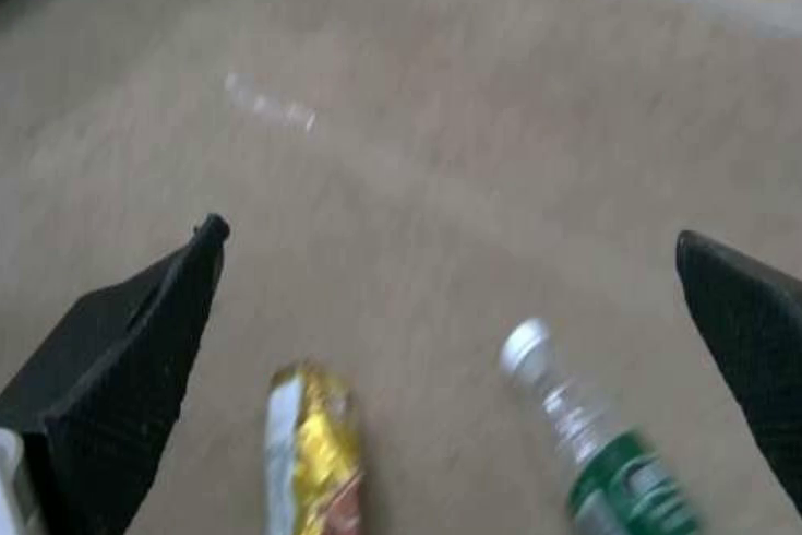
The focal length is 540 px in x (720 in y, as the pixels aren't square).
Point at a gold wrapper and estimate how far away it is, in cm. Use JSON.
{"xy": [322, 471], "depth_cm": 30.6}
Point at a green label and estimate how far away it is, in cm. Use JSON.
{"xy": [631, 511], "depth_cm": 28.4}
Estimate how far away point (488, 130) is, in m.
0.522
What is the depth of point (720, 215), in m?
0.453
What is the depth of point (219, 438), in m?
0.363
